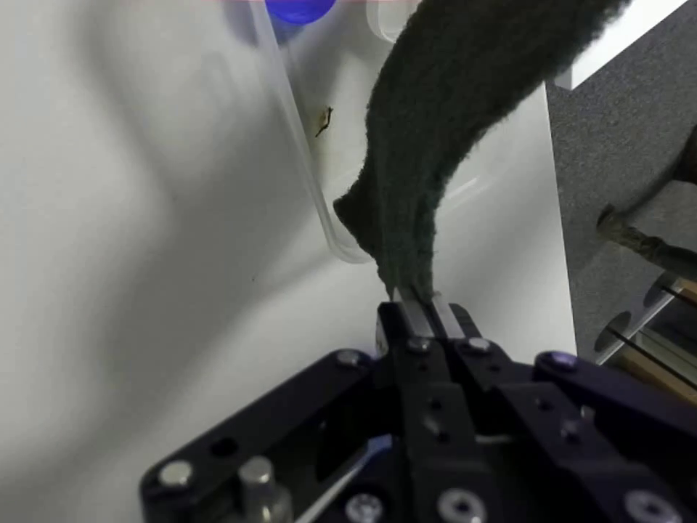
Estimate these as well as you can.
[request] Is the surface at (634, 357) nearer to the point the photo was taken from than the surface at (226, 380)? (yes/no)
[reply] No
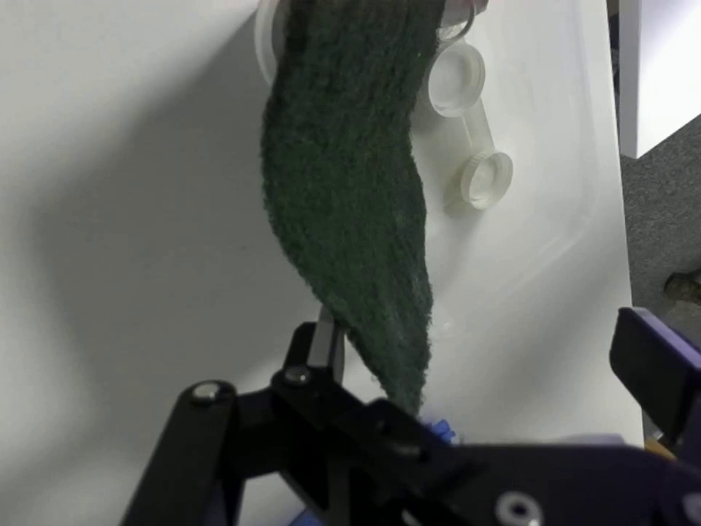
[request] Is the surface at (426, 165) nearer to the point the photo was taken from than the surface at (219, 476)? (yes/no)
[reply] No
